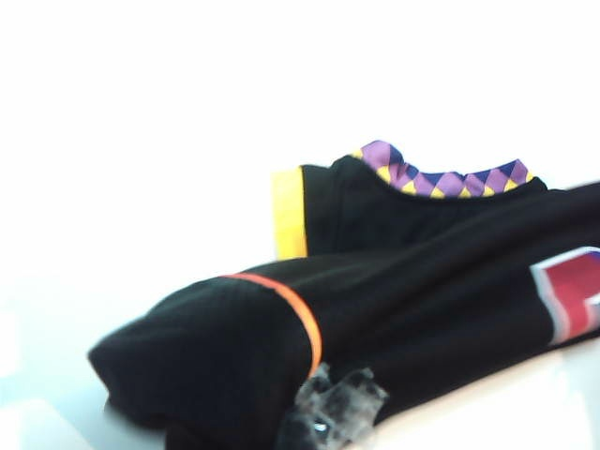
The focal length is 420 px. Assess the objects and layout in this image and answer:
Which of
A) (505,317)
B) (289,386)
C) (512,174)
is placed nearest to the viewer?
(289,386)

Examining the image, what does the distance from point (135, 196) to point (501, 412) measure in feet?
1.006

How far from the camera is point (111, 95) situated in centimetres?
23.4

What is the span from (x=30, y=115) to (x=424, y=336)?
239 mm

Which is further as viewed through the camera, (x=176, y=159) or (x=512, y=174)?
(x=512, y=174)

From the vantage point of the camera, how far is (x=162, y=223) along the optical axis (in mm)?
235

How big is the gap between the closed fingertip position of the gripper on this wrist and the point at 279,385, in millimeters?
112

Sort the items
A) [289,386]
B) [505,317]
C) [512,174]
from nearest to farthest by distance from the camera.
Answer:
1. [289,386]
2. [505,317]
3. [512,174]

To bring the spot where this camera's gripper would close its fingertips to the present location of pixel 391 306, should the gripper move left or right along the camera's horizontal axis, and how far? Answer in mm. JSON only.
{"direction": "right", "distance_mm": 55}

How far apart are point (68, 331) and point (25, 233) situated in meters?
0.051

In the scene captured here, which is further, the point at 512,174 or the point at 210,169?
the point at 512,174

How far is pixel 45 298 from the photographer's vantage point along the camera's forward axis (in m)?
0.204

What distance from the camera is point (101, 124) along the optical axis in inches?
9.01

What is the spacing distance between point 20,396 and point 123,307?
5.7 centimetres

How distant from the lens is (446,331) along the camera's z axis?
0.249 metres

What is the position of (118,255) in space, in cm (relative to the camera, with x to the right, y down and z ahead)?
(-9.8, 1.5, 22.2)

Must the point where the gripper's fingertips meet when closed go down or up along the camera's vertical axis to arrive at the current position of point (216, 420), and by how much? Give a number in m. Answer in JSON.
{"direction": "down", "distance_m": 0.045}

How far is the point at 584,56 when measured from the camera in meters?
0.492

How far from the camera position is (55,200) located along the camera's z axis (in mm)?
213

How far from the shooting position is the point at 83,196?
0.719 feet

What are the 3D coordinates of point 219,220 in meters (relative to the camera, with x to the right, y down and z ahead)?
(-0.052, -0.003, 0.250)

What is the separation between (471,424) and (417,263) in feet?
0.501

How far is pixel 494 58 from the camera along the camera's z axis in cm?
40.6

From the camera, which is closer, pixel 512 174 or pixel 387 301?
pixel 387 301

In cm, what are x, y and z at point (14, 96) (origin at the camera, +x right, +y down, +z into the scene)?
(-14.6, -6.5, 21.3)

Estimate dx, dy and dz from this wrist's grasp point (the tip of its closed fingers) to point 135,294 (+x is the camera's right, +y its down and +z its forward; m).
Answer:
(-0.081, -0.002, 0.128)

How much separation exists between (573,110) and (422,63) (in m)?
0.213
